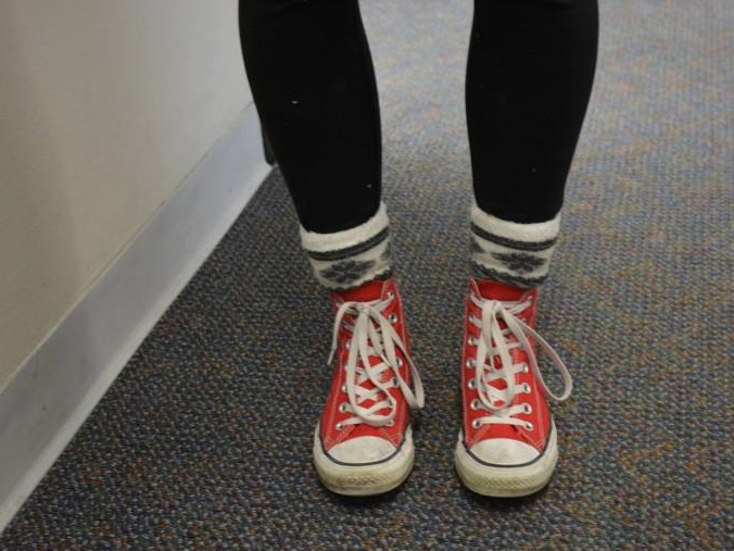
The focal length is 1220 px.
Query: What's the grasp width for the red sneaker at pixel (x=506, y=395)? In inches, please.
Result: It measures about 4.4 in.
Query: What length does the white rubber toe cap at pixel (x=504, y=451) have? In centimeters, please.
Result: Maybe 7.0 cm.
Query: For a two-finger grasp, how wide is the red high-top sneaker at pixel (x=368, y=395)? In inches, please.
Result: About 3.8 in, judging by the image.
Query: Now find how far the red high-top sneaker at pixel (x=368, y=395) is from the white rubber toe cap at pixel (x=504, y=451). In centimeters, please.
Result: roughly 15.9 cm
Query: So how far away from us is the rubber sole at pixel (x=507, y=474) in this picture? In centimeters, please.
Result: Maybe 123.5 cm.
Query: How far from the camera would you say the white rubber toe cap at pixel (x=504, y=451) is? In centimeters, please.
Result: 124.4 cm from the camera.
